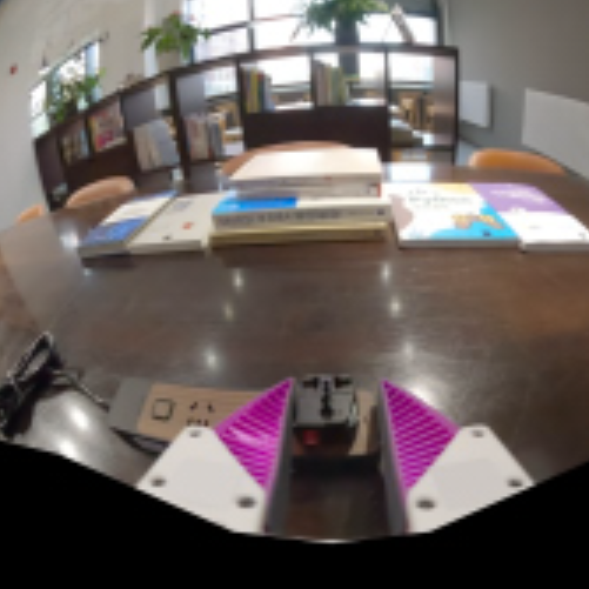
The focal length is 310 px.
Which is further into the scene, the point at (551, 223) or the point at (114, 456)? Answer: the point at (551, 223)
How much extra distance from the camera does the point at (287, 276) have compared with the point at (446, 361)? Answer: approximately 5.4 inches
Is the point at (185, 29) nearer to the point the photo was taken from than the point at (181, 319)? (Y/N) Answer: N
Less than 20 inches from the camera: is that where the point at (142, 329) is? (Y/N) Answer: Y
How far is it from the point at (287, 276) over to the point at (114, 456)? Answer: approximately 11.7 inches
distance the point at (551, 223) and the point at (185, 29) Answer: approximately 84.9 inches
